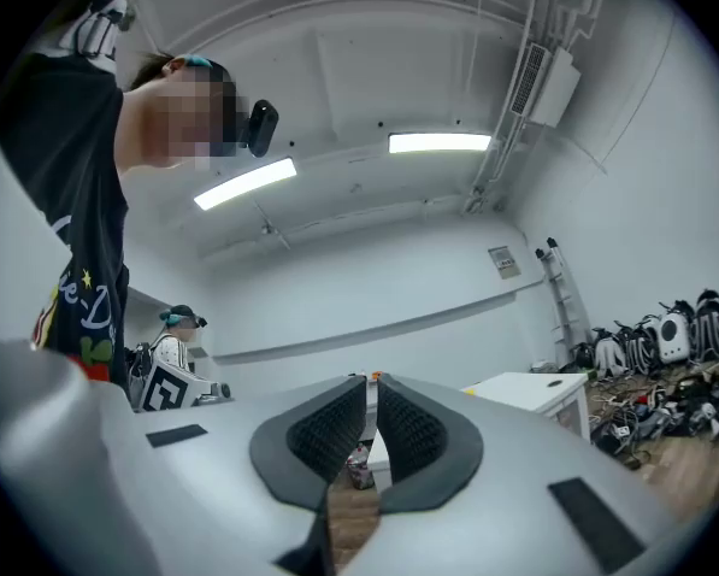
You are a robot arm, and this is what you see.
> distance from camera to pixel (466, 270), in feet? Answer in JSON.
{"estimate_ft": 8.1}
> distance from camera to pixel (445, 352), in feet? Answer in JSON.
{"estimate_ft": 7.2}
> distance from camera to pixel (317, 135), in feet? Answer in JSON.
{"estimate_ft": 5.6}
